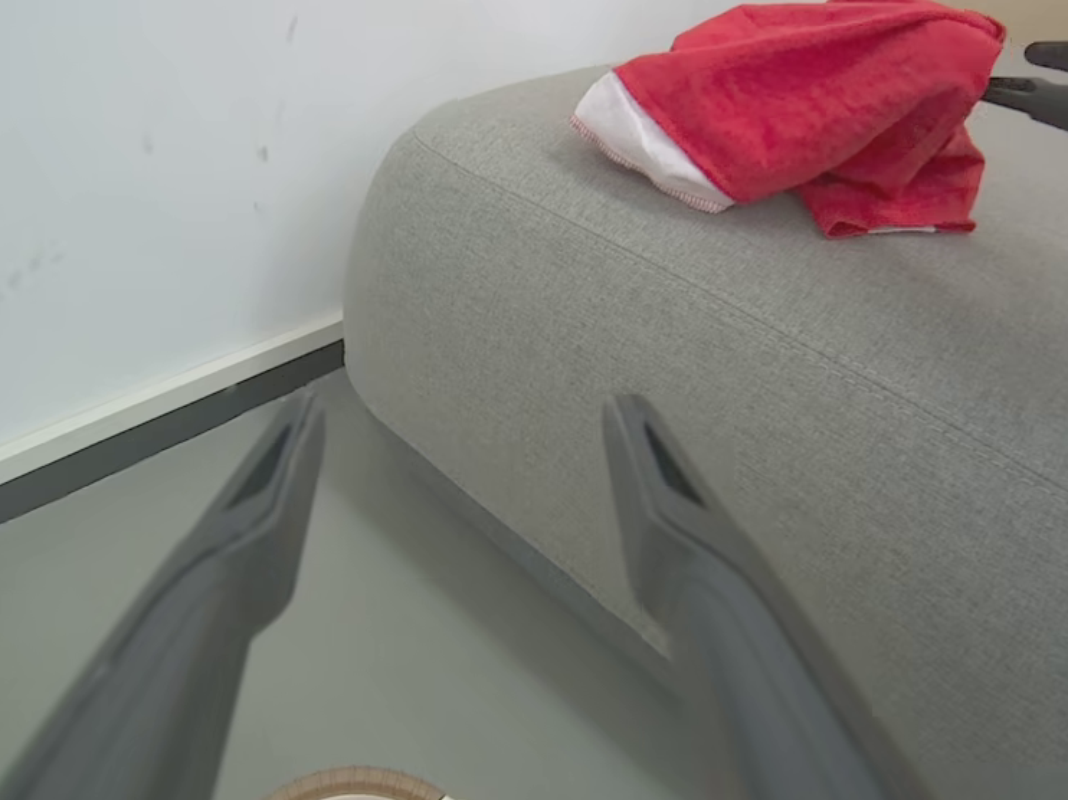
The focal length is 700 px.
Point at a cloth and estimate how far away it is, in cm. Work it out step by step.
Position in the image: (806, 98)
Opposite edges: (614, 70), (963, 126)
Apparent size = √((963 − 614)² + (126 − 70)²) = 353 px
Real size ≈ 17.4 cm
Depth = focal length × real size ÷ apparent size = 700 × 17.4 ÷ 353 = 34.5 cm
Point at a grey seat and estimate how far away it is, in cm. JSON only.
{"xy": [972, 407], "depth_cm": 30.7}
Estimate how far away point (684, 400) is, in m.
0.363
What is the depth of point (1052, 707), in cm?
29.2
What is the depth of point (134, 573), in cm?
53.5
